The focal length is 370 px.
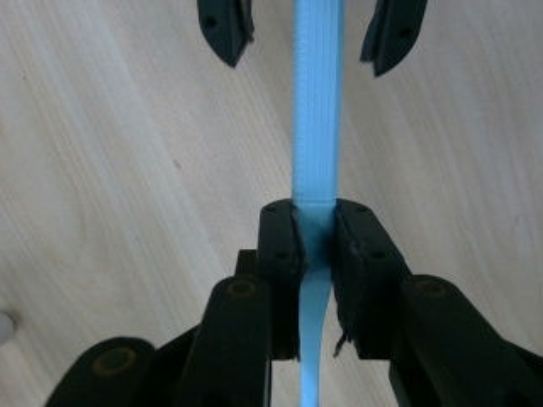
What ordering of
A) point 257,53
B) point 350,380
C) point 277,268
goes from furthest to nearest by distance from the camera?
point 350,380 → point 257,53 → point 277,268

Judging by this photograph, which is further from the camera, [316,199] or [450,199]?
[450,199]

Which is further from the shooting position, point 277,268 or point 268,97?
point 268,97

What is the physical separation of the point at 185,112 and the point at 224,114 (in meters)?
0.017

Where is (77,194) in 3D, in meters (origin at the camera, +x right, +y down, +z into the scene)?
(-0.090, -0.004, 0.174)

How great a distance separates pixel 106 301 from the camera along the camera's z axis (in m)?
0.183

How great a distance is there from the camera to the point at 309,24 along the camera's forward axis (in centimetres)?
7.8

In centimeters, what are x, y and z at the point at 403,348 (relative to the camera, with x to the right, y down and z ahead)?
(2.4, 2.6, 6.6)

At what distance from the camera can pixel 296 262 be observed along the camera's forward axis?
70 millimetres

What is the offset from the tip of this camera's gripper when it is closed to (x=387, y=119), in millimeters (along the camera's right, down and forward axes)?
(37, -44, 44)

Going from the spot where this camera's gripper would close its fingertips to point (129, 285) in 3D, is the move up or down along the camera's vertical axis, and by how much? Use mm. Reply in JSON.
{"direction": "down", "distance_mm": 32}

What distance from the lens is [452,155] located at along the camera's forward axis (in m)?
0.158

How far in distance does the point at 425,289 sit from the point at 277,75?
0.120m

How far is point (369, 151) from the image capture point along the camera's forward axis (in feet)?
0.526

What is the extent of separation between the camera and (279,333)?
0.069 meters

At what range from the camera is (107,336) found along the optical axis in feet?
0.610

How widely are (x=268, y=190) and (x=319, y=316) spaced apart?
81 millimetres

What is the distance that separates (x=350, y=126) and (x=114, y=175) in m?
0.109

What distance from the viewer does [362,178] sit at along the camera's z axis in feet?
0.534

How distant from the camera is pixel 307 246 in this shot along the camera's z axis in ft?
0.295

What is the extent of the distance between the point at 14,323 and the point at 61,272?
38 millimetres

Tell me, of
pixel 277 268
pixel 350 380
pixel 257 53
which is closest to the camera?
pixel 277 268

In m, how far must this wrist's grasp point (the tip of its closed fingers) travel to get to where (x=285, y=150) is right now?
0.059

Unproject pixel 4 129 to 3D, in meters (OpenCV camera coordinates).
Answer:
(-0.122, -0.034, 0.171)

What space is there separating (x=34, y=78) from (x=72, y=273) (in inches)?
3.60

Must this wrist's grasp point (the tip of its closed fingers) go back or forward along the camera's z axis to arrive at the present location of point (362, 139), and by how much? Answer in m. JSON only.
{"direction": "forward", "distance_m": 0.047}

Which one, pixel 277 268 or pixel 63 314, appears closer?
pixel 277 268
